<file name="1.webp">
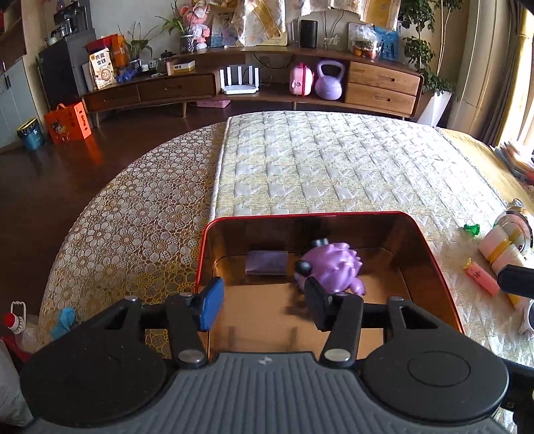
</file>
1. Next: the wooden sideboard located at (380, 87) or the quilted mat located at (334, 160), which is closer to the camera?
Closer: the quilted mat
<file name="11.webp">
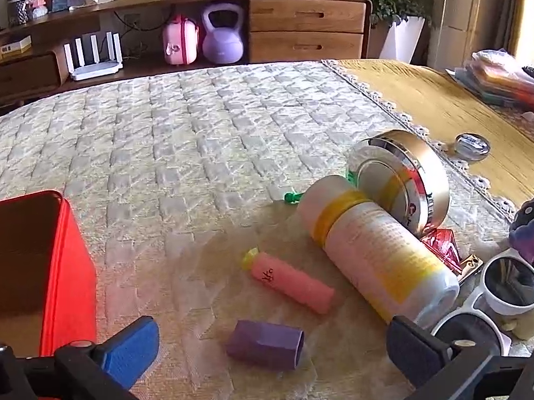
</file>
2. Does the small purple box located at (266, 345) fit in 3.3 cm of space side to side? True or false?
True
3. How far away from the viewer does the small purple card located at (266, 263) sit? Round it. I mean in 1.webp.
The camera is 22 cm from the small purple card located at (266, 263).
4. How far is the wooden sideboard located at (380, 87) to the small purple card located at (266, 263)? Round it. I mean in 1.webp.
Roughly 158 cm.
